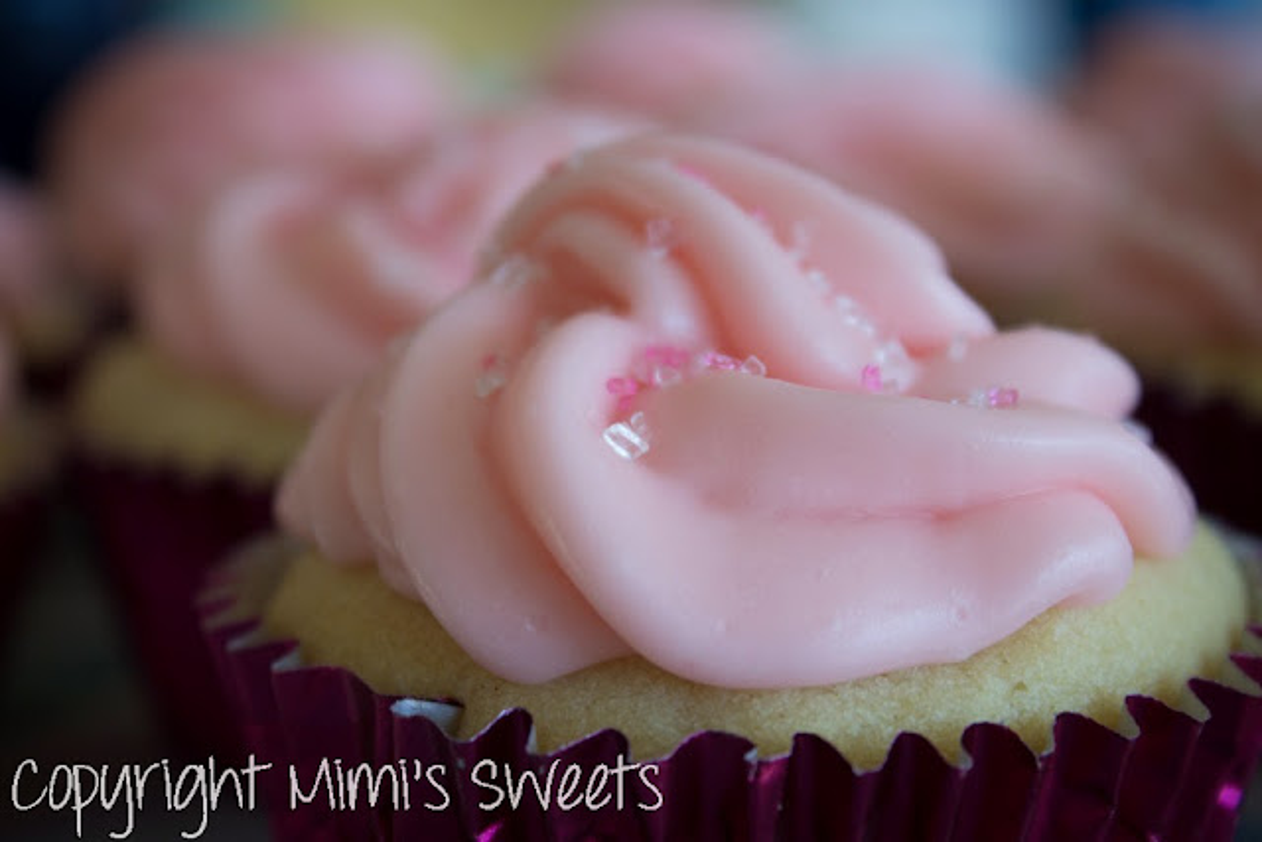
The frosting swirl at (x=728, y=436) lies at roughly 0.15 m from the camera.
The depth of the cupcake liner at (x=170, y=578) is 0.21 m.
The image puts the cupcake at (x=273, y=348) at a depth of 0.20 m.
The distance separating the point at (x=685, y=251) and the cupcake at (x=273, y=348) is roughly 0.06 m.
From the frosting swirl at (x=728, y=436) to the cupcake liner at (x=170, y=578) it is 0.08 m.
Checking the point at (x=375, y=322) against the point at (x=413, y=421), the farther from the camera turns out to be the point at (x=375, y=322).
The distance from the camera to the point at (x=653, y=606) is 0.14 m.
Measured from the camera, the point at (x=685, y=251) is 0.16 m away.
